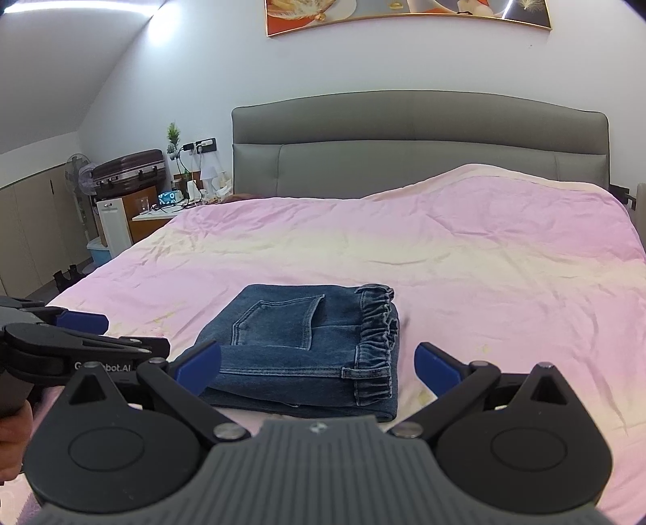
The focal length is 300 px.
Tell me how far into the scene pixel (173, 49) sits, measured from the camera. Pixel (173, 49) has a depth from the camera of 1.602 metres.
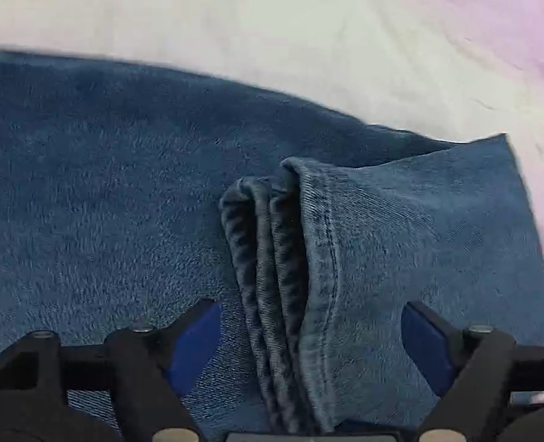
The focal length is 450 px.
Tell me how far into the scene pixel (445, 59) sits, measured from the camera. Pixel (445, 59) has a depth from the camera of 0.422 metres.
